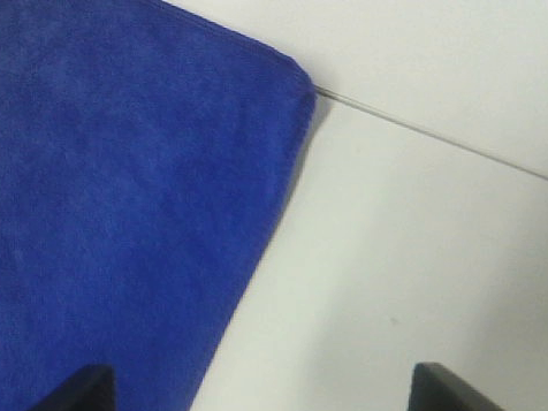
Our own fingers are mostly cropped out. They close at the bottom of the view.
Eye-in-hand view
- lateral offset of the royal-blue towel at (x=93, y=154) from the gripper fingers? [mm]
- About 74 mm left, I think.
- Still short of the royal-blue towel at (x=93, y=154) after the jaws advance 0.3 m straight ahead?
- no
